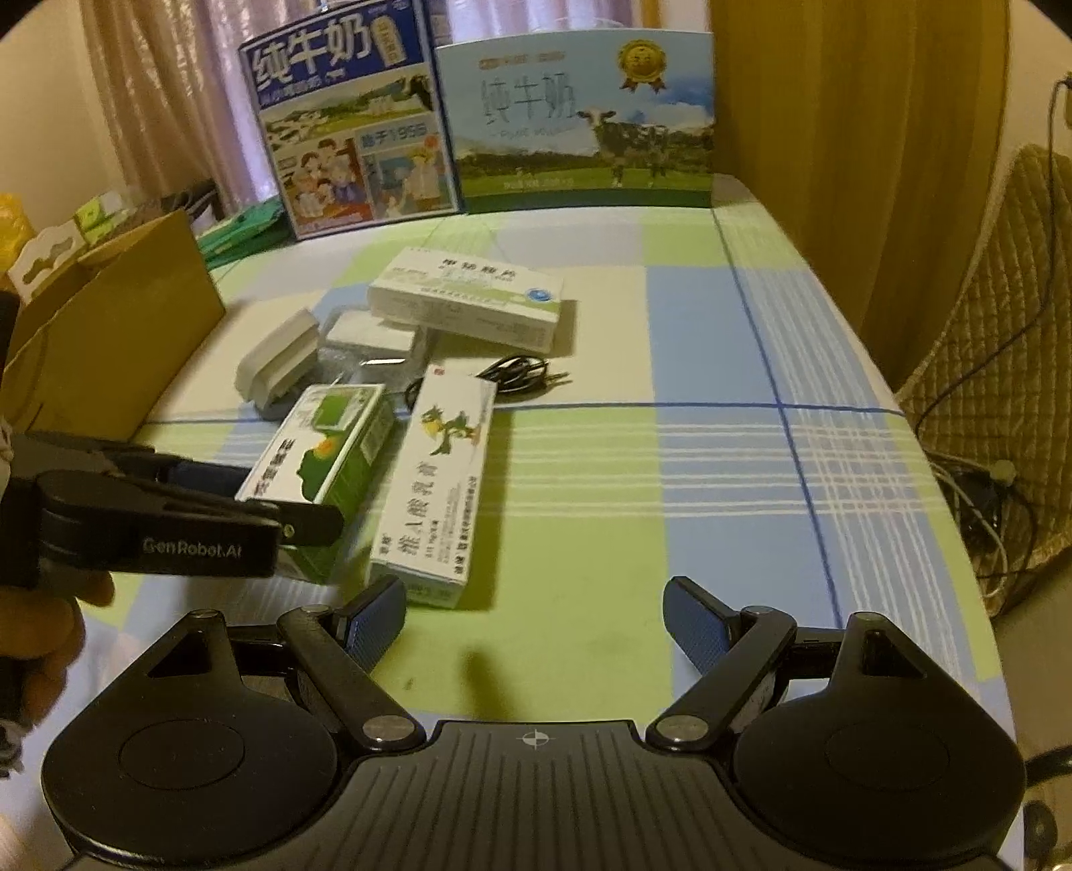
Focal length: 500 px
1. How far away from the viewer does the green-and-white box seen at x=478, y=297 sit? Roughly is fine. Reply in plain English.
The camera is 0.30 m from the green-and-white box seen at x=478, y=297.
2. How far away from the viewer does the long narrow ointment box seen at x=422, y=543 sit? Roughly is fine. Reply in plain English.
The camera is 0.20 m from the long narrow ointment box seen at x=422, y=543.
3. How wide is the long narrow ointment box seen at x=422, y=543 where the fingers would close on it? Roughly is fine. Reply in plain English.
Approximately 0.04 m.
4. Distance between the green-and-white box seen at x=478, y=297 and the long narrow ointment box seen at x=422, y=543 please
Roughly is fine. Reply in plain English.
That's roughly 0.17 m.
